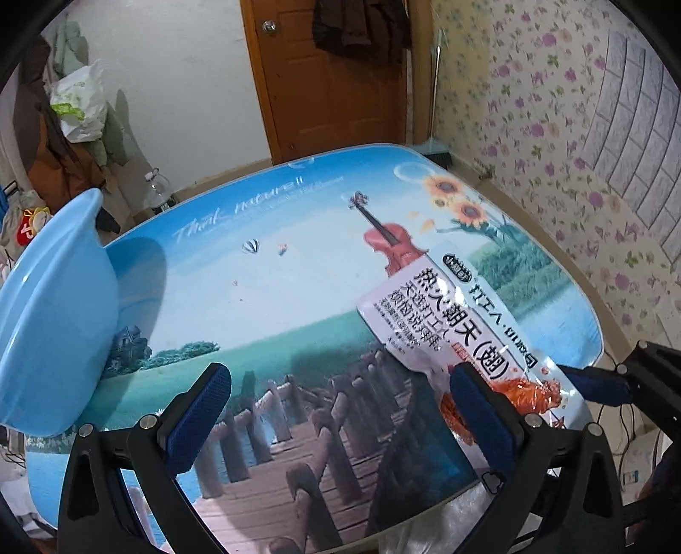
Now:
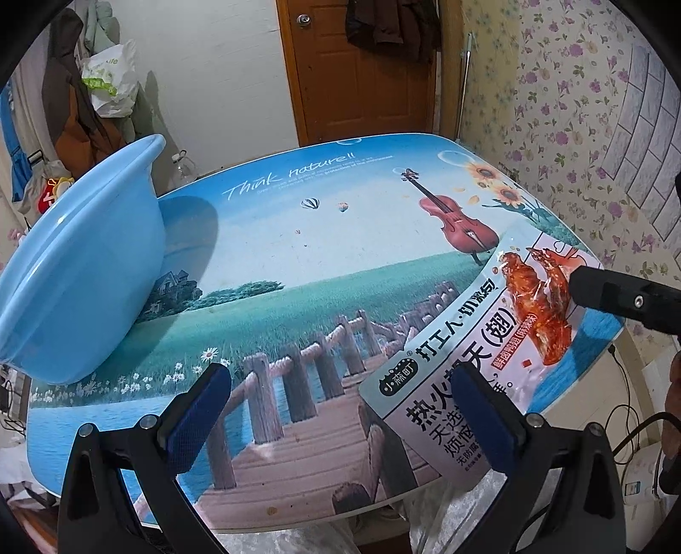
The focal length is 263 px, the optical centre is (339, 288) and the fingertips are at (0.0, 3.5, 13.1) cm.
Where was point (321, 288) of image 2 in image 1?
[255, 349]
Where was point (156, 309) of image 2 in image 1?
[116, 366]
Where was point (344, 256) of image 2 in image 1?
[277, 311]
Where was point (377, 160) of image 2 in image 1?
[326, 185]
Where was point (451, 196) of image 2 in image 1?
[402, 223]
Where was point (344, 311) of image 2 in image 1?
[274, 376]
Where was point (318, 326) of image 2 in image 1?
[249, 392]
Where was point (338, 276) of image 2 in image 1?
[271, 335]
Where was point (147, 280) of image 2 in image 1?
[103, 341]
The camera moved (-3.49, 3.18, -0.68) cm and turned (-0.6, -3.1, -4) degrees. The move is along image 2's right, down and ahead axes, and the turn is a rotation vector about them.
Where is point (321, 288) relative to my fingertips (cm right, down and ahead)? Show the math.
Same point in image 1: (255, 349)
Lens distortion: too large to triangulate
Estimated depth ≈ 15.7 cm
Right of the camera = (x - centre x) × depth / focal length = (321 - 339) × 15.7 / 263 = -1.1 cm
Down from the camera = (y - centre y) × depth / focal length = (288 - 288) × 15.7 / 263 = 0.0 cm
From the fingertips = (right, down, depth) - fingertips = (-1.1, 0.0, 15.7) - (0.0, 3.5, 13.1) = (-1.1, -3.5, 2.6) cm
Between the fingers? no
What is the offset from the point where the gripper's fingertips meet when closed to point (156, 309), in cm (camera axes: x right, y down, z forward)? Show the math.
Same point in image 1: (116, 366)
Lens distortion: too large to triangulate
Estimated depth ≈ 15.8 cm
Right of the camera ≈ -13.5 cm
Down from the camera ≈ 1.5 cm
From the fingertips = (right, down, depth) - fingertips = (-13.5, 1.5, 15.8) - (0.0, 3.5, 13.1) = (-13.5, -2.0, 2.7) cm
Between the fingers? no
